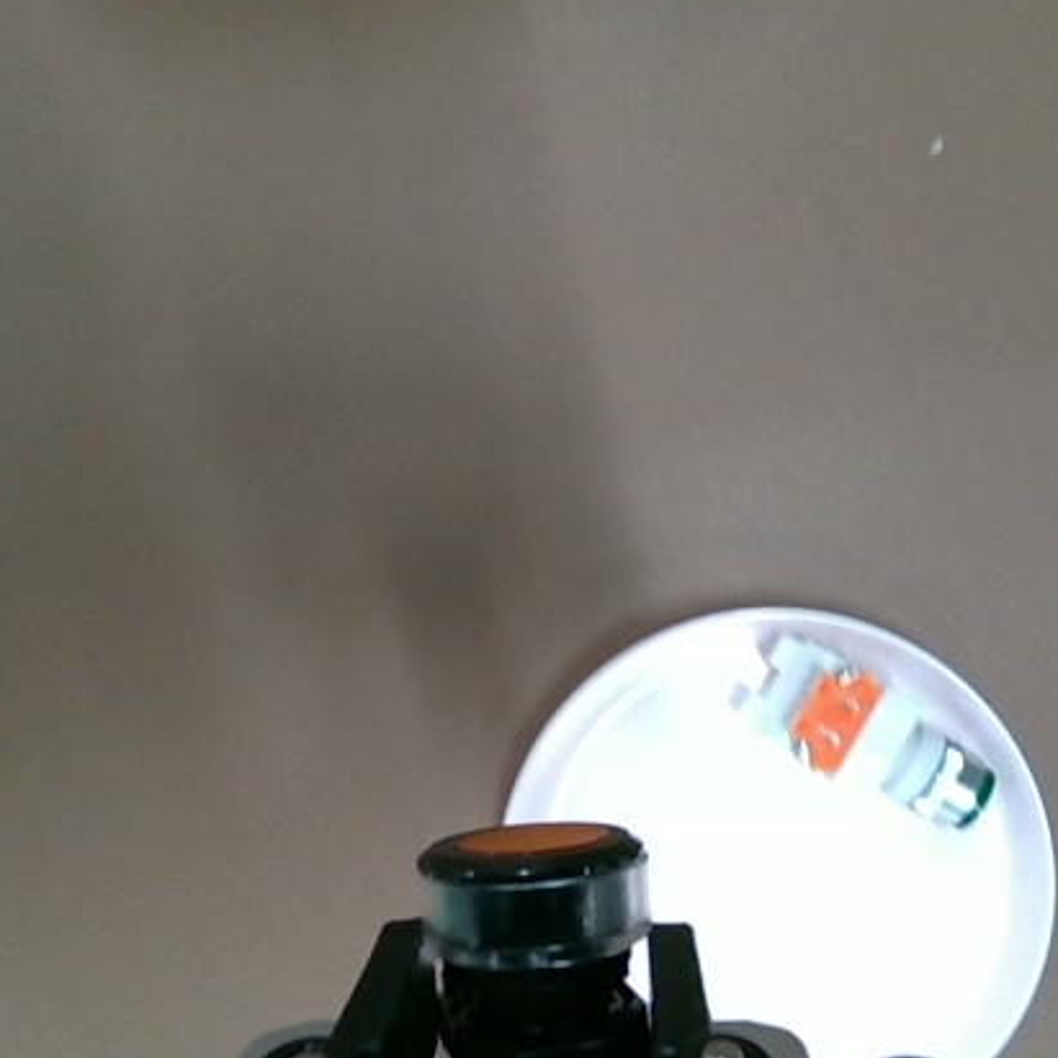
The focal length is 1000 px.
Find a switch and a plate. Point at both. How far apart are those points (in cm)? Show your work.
Switch: at (526, 879), depth ≈ 13.1 cm
Plate: at (804, 956), depth ≈ 34.4 cm
Difference across the image ≈ 11.6 cm
Depth difference = 34.4 − 13.1 = 21.3 cm
Straight-line distance = √(difference across the image² + depth difference²) = √(11.6² + 21.3²) = 24.3 cm
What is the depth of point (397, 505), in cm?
35.1
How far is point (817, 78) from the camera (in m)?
0.34
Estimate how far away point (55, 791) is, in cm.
35.7
